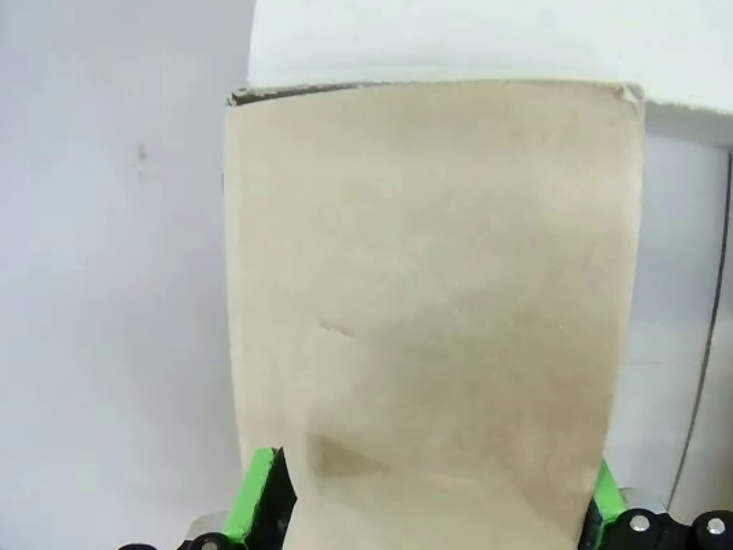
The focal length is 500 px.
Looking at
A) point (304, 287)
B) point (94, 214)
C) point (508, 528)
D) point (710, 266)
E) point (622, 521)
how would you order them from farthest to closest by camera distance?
point (94, 214), point (710, 266), point (304, 287), point (508, 528), point (622, 521)

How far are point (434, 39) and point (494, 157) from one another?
0.166 ft

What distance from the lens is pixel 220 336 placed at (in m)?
0.286

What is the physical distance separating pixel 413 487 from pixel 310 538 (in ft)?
0.154

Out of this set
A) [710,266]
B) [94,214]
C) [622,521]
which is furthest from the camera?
[94,214]

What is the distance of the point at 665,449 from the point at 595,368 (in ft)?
0.674

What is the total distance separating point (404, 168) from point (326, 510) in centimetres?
10.9

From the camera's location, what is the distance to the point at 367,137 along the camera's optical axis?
133 mm

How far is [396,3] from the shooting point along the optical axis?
14.4 centimetres

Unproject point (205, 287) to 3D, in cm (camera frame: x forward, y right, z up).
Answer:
(28.1, -9.4, -0.7)

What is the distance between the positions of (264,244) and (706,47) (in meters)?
0.161

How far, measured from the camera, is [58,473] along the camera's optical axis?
343 mm

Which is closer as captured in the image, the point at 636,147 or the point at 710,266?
the point at 636,147

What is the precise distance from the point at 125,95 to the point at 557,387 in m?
0.280

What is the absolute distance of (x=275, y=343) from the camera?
155 millimetres

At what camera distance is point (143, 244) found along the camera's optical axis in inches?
11.11

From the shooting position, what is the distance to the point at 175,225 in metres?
0.276

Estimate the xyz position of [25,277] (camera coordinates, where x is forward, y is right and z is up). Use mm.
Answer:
(305, -249, 1)

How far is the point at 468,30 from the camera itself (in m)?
0.141

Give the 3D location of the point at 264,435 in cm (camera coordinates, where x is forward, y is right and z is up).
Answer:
(15.4, -3.4, -5.2)

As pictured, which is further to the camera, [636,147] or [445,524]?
[445,524]

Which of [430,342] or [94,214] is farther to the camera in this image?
[94,214]

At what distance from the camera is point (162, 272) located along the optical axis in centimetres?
28.4
